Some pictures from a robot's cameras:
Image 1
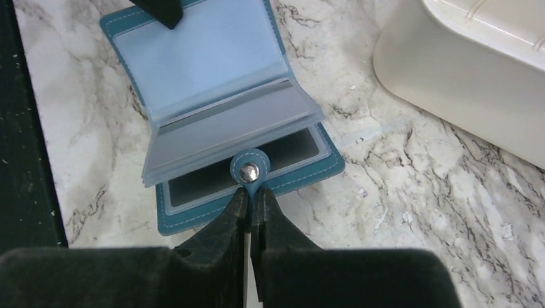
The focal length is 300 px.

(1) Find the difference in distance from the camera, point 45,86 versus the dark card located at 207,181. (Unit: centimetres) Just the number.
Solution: 5.4
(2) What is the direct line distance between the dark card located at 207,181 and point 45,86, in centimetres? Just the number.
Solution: 15.4
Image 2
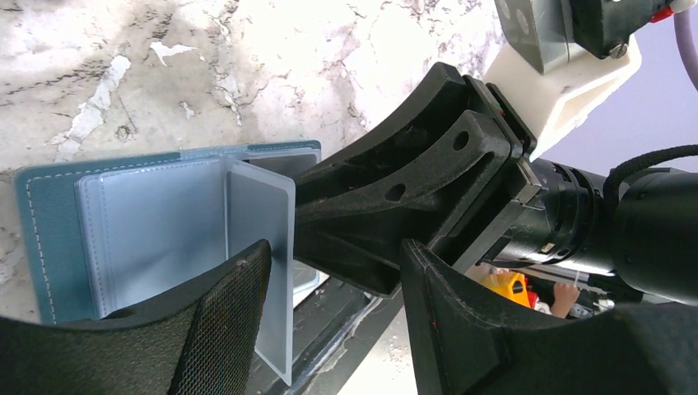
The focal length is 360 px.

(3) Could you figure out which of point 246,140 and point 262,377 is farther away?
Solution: point 262,377
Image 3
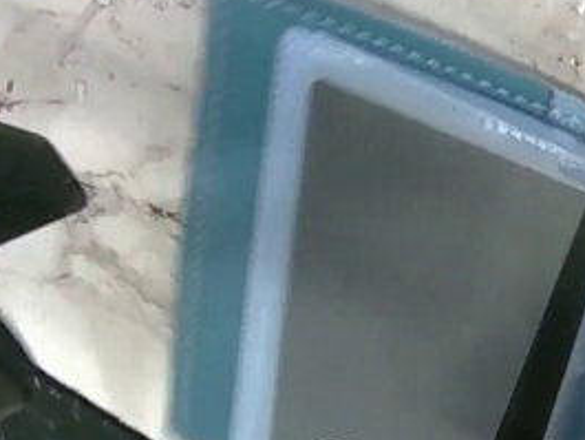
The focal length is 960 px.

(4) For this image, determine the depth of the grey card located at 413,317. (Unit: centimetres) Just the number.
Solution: 17.7
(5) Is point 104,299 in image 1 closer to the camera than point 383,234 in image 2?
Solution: Yep.
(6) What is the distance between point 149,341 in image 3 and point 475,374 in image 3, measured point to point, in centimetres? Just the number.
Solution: 10.0
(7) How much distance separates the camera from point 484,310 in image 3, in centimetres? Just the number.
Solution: 16.5
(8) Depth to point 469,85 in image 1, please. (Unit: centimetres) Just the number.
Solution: 17.2
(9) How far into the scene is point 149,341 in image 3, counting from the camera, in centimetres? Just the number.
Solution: 24.4
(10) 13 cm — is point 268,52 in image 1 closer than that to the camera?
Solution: Nope.
